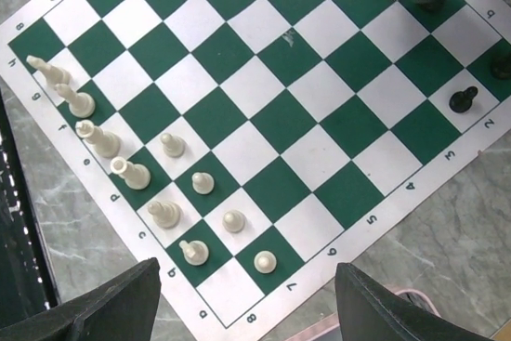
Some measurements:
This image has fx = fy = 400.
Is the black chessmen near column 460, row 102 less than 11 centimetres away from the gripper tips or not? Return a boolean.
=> false
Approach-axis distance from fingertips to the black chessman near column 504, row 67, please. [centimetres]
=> 18.7 centimetres
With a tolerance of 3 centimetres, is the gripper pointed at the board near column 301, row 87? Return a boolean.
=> false
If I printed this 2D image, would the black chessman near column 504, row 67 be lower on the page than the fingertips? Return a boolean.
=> false
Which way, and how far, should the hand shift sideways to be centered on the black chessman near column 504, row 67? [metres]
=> 0.179 metres right
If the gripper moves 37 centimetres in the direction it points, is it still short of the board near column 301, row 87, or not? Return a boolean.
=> false
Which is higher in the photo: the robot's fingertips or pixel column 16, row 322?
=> the robot's fingertips
